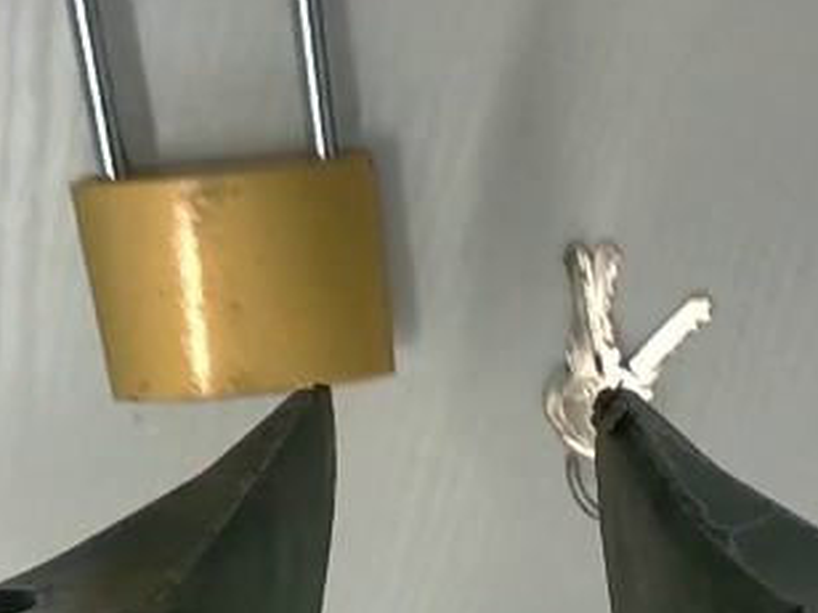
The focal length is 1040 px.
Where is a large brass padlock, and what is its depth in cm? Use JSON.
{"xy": [232, 277], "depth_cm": 19.6}
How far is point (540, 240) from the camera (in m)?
0.21
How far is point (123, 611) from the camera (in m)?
0.07
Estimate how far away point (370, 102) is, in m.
0.20
